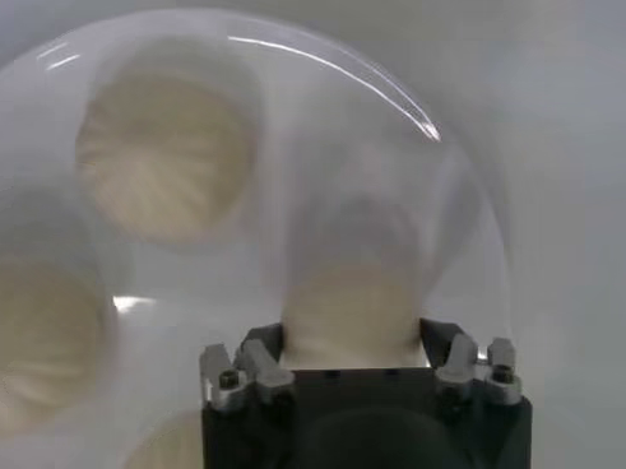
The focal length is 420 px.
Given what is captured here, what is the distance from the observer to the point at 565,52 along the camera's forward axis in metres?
0.258

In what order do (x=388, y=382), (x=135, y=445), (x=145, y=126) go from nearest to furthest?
(x=388, y=382)
(x=145, y=126)
(x=135, y=445)

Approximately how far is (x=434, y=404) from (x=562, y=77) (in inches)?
9.11

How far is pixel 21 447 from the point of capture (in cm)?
23.2

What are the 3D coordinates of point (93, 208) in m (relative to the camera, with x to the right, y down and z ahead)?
(-0.115, -0.014, 0.230)

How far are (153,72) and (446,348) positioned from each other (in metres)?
0.200

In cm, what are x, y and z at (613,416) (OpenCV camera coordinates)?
(20.1, 12.1, 26.2)

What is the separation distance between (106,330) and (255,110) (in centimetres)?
14.4

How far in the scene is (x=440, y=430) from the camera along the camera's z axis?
126 mm

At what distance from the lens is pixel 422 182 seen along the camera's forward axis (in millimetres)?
237

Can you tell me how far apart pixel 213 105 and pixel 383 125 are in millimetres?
91

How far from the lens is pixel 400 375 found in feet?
0.511

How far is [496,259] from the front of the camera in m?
0.233

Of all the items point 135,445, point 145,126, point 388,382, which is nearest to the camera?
point 388,382

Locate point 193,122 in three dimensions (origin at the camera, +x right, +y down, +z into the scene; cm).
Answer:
(-6.0, -5.6, 21.7)

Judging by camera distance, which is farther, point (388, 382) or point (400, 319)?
point (400, 319)

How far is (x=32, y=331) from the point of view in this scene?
20.0cm

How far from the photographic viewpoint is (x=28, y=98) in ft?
0.697

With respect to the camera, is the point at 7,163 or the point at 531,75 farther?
the point at 531,75

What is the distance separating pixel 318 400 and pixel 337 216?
120mm

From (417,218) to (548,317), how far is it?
0.367ft

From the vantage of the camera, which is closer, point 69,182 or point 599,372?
point 69,182

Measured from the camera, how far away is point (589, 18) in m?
0.259
